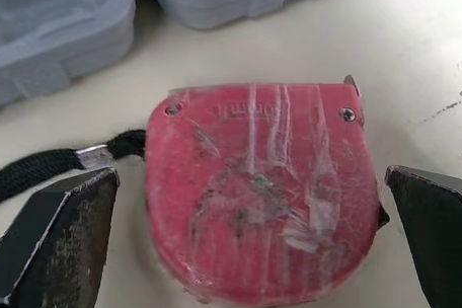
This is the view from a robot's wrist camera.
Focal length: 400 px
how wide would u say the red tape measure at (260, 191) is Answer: roughly 53 mm
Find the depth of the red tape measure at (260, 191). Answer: roughly 88 mm
